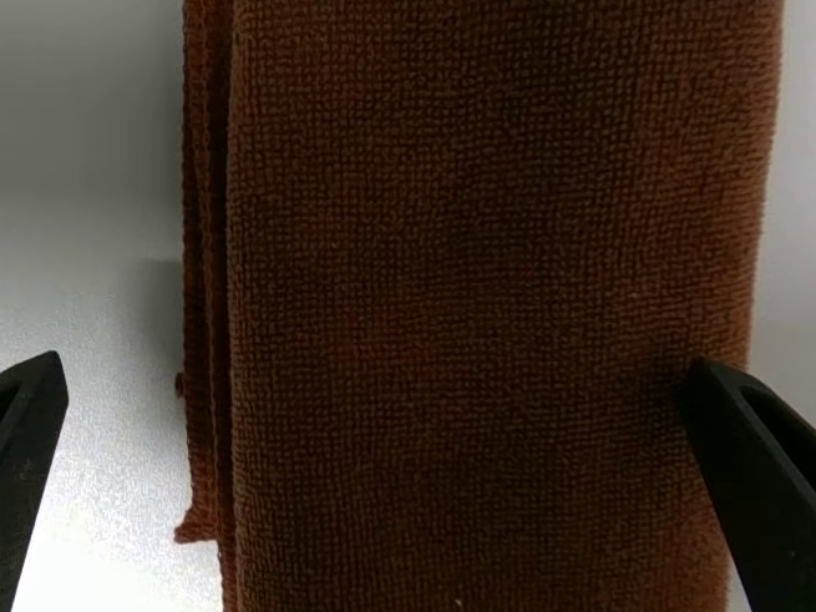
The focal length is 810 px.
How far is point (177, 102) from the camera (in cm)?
14.5
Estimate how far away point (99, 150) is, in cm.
14.7
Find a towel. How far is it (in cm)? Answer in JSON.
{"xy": [482, 339], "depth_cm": 12.9}
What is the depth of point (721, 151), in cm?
12.2
